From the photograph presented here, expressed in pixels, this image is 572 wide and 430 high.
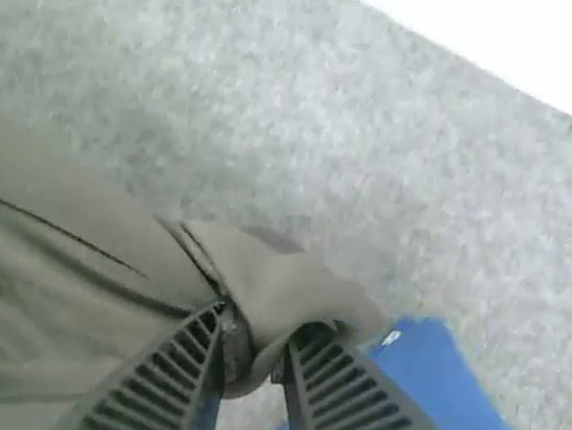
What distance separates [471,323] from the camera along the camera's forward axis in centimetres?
39.9

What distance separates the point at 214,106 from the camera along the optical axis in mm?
378

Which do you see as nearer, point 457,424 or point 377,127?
point 457,424

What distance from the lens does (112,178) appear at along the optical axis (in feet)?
1.13

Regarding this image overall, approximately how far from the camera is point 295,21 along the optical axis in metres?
0.42

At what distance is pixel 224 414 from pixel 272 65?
24.5cm

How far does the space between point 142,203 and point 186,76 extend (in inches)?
3.81

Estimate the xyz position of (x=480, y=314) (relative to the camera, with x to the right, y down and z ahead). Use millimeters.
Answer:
(146, 74, 402)

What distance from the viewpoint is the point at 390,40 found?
0.44 m

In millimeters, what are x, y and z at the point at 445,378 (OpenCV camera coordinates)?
(105, 108, 352)

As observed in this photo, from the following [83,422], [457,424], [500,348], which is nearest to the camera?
[83,422]

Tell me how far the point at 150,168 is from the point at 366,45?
0.20 metres

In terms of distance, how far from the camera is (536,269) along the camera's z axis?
0.43 meters

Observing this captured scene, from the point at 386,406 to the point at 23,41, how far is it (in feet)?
1.13

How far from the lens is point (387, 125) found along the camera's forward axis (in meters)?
0.42

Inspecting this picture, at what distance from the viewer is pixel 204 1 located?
15.64 inches

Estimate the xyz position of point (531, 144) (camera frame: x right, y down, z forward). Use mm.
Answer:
(210, -60, 461)

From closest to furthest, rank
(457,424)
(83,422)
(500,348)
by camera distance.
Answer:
(83,422) < (457,424) < (500,348)

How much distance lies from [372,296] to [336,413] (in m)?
0.29

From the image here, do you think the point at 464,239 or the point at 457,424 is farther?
the point at 464,239

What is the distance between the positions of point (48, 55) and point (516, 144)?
36.4cm

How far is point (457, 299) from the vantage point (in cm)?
40.0
